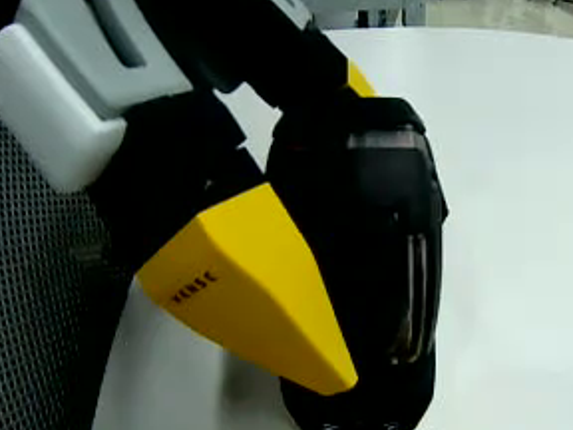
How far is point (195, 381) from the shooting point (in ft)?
0.47

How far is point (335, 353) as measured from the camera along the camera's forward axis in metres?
0.09

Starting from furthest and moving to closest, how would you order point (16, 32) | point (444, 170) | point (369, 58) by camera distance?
1. point (369, 58)
2. point (444, 170)
3. point (16, 32)

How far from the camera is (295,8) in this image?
0.482 feet

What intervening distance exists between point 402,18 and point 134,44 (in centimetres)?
94.1

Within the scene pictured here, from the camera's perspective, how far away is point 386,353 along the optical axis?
0.336 feet

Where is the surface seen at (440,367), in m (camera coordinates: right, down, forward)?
(0.053, 0.054, 0.135)

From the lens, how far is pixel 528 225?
0.596ft

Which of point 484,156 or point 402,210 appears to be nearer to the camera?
point 402,210

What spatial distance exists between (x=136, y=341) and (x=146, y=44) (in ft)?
0.41

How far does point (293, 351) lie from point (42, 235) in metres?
0.14

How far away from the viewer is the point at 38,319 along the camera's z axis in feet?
0.51

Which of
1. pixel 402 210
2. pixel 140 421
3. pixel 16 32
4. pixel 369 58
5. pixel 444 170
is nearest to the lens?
pixel 16 32

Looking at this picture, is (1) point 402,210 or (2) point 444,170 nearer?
(1) point 402,210

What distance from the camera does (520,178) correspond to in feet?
0.69

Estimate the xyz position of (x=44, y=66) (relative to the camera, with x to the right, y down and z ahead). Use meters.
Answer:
(-0.041, -0.025, 0.060)

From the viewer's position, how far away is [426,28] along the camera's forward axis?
44.1cm

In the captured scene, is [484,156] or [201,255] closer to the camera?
[201,255]

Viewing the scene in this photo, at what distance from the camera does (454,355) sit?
0.14 meters

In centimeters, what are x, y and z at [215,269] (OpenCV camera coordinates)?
(-1.3, 0.9, 7.3)

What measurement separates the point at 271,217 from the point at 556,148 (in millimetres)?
234

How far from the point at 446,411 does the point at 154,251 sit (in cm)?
10.7

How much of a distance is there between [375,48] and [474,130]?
0.18 metres
